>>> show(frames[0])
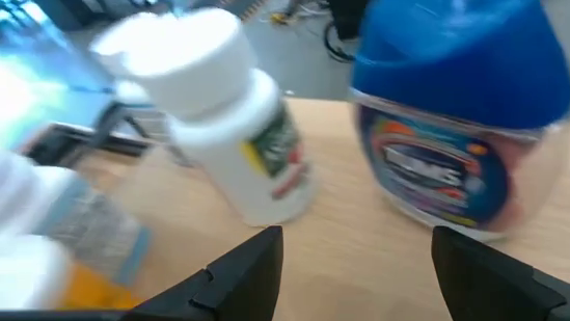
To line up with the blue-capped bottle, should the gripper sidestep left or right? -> right
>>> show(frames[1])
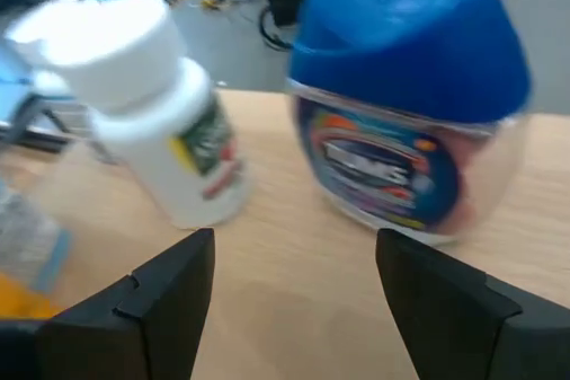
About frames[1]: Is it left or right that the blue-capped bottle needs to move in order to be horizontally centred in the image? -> left
